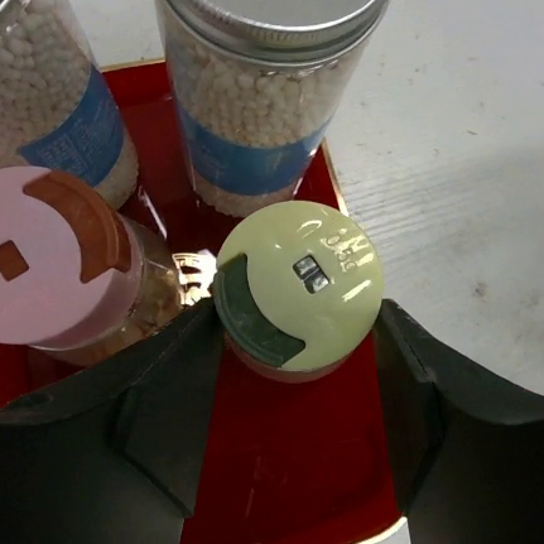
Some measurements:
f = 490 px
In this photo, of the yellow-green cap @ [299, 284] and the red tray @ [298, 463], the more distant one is the red tray.
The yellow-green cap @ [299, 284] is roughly 4.6 centimetres across.
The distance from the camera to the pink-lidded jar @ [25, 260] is 12.4 centimetres.
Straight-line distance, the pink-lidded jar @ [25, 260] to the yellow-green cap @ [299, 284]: 7.0 centimetres.
